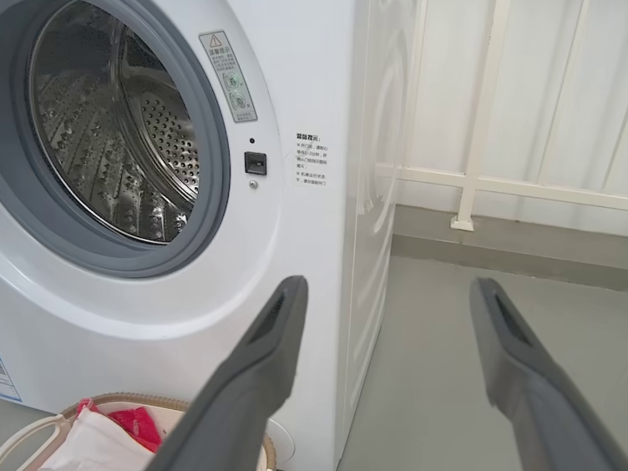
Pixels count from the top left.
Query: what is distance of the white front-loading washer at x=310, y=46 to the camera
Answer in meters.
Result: Around 0.358 meters
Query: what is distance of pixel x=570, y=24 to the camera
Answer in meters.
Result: Around 1.133 meters
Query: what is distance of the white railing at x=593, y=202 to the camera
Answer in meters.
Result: Around 1.172 meters
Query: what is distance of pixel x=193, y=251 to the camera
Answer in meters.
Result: Around 0.506 meters
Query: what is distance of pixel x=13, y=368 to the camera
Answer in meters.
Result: Around 0.692 meters
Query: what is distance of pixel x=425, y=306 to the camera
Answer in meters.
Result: Around 1.040 meters
